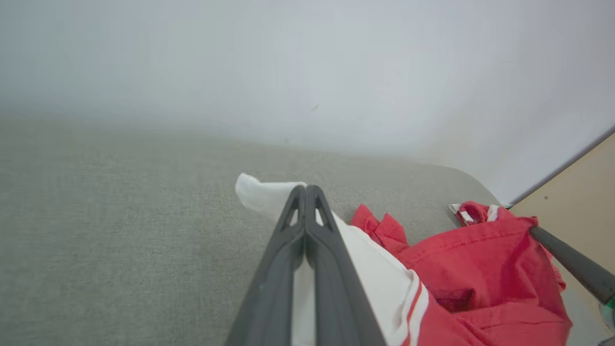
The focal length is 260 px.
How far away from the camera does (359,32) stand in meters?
0.40

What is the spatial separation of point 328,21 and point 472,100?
16.51 inches

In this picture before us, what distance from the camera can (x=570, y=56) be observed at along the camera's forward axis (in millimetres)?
589

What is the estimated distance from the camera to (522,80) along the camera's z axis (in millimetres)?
600

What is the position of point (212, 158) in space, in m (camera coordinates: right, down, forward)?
(-0.107, -0.016, 0.286)

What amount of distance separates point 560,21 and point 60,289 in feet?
2.79

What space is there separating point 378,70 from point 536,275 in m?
0.37

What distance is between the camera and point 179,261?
0.19m

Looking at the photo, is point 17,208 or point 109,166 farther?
point 109,166

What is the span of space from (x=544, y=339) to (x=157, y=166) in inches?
14.75

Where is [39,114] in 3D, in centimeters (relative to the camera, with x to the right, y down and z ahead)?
(-37.9, -8.3, 33.3)

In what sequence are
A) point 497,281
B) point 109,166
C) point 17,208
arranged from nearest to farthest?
point 17,208 → point 109,166 → point 497,281

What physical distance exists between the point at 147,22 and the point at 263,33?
14.7 cm

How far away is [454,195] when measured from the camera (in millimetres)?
461

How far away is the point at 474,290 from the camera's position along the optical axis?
246mm

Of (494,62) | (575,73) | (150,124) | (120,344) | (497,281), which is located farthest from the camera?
(575,73)

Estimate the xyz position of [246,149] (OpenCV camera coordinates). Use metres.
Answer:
(-0.078, -0.030, 0.323)

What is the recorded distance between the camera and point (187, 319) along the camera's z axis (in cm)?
16.5

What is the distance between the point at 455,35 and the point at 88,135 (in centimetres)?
57.1

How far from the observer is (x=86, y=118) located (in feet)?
1.18

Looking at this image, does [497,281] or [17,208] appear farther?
[497,281]

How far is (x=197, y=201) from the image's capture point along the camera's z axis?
0.23 m
